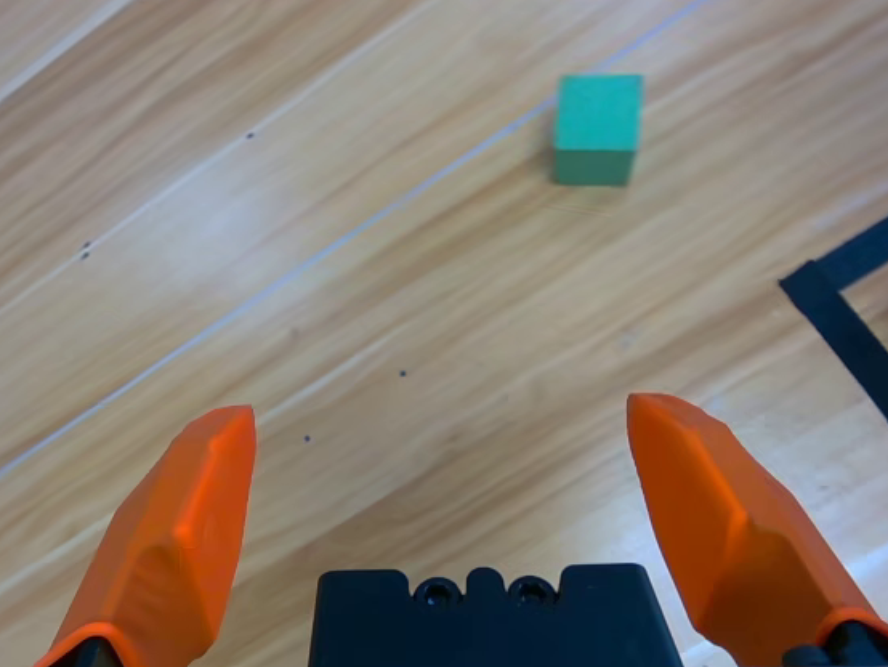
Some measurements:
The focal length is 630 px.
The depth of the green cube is 0.308 m.
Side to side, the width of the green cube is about 0.041 m.
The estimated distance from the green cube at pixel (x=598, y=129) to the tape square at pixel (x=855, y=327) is 0.159 m.
